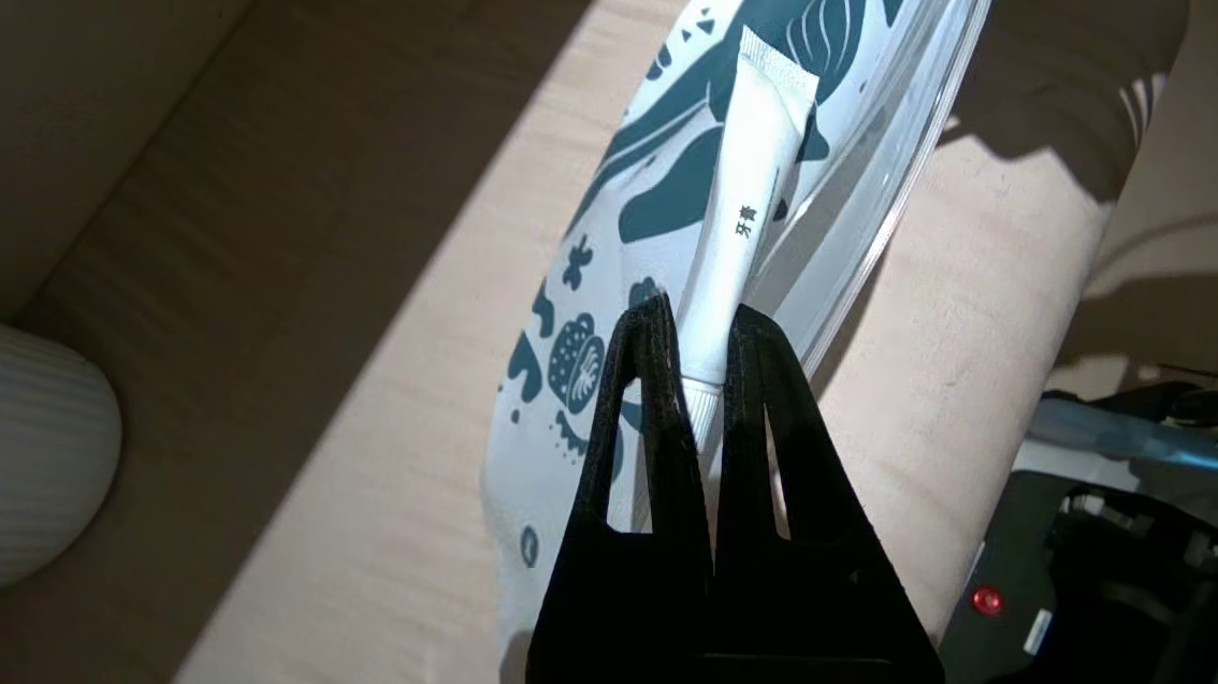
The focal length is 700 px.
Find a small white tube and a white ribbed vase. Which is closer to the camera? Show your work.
Small white tube: pixel (747, 218), depth ≈ 11.6 cm
White ribbed vase: pixel (11, 453), depth ≈ 21.5 cm
Comparison: 11.6 < 21.5
Closer: small white tube
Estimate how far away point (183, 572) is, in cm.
23.8
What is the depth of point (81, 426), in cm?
23.8
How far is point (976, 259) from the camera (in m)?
0.232
